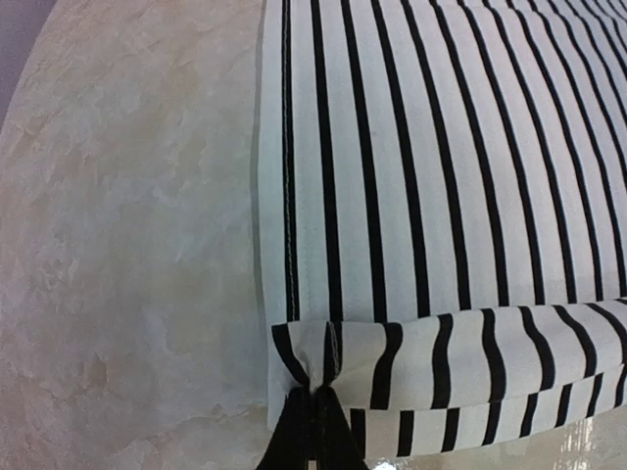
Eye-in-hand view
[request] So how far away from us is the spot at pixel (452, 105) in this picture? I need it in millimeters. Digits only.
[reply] 149
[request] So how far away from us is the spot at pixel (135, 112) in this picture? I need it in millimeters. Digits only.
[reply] 182
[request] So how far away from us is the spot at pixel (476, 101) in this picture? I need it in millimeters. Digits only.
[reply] 148
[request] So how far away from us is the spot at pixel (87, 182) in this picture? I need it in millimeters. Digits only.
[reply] 177
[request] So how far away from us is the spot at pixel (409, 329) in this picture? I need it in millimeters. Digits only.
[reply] 129
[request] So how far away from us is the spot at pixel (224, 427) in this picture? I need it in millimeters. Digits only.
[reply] 134
